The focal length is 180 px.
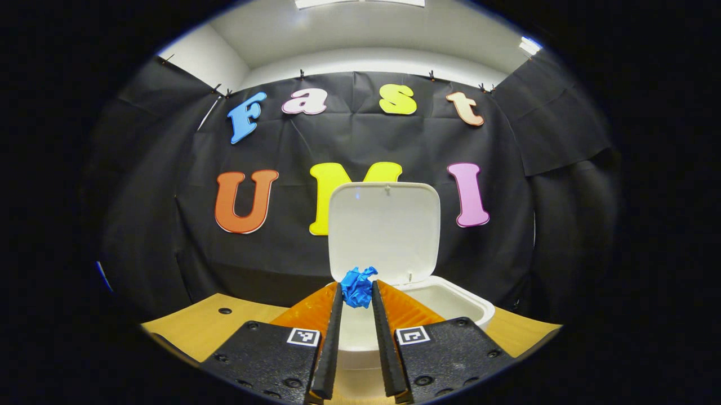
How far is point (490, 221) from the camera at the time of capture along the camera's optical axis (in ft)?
1.940

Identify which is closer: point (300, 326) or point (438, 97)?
point (300, 326)

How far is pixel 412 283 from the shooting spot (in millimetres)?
264

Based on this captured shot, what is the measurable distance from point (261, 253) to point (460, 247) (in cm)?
72.4

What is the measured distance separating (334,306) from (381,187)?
0.718 feet

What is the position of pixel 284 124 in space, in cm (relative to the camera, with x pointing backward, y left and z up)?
(-65.7, 31.9, 40.5)

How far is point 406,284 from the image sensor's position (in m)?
0.262

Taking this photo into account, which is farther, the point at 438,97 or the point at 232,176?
the point at 438,97

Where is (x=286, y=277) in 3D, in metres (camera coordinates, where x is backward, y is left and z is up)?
(-0.522, 0.240, -0.268)

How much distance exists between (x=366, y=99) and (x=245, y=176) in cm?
66.0

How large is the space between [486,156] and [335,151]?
0.672m

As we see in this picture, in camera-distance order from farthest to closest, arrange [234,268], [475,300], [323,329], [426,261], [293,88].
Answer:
1. [293,88]
2. [234,268]
3. [426,261]
4. [475,300]
5. [323,329]

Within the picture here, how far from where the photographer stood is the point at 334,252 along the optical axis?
0.276m

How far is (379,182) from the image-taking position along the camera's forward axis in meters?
0.282

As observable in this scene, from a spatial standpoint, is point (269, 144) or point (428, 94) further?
point (428, 94)

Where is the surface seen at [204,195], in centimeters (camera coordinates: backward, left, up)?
(-56.2, 66.2, 5.3)

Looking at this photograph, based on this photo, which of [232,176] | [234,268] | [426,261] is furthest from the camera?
[232,176]

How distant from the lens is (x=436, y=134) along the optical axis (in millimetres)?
672

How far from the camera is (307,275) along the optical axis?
52.9cm

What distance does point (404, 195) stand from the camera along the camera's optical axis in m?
0.284

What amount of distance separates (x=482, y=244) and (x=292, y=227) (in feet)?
2.385

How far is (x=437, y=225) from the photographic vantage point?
28.2 centimetres

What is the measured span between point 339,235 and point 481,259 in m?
0.646
